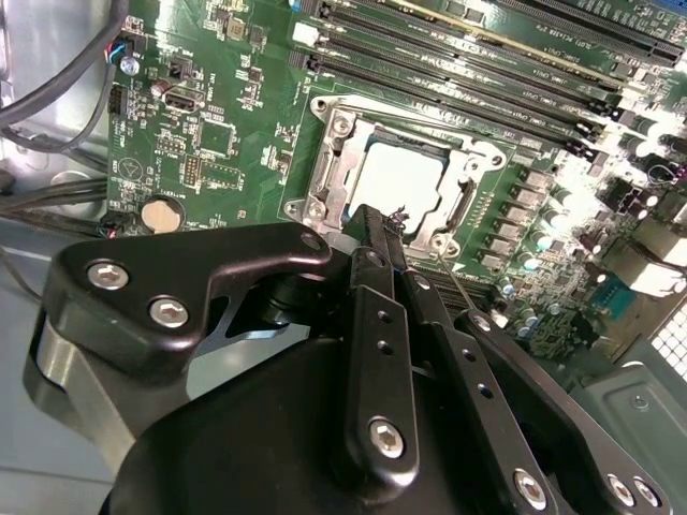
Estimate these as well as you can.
Pixel (657, 142) appears at a camera distance of 21.2 cm.
Straight-line distance, pixel (103, 278) to pixel (214, 223): 16.7 cm.
Measured from the camera, the farther of pixel (45, 476) and pixel (214, 223) is pixel (214, 223).
